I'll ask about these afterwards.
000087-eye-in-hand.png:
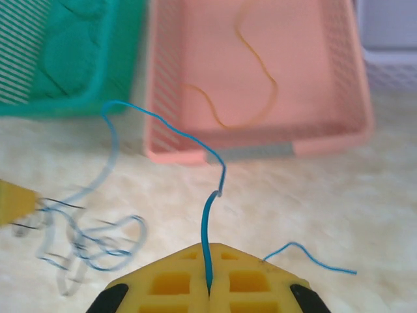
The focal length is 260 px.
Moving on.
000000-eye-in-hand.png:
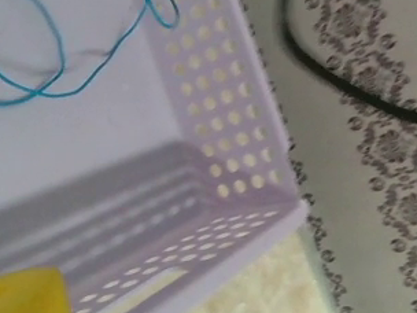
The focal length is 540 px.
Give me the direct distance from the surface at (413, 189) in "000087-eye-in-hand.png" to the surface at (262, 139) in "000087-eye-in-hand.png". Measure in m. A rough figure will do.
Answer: 0.16 m
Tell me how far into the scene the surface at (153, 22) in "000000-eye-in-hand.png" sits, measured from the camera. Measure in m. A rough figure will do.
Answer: 0.37 m
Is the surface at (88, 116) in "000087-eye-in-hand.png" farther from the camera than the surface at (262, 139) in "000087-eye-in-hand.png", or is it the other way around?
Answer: the surface at (88, 116) in "000087-eye-in-hand.png"
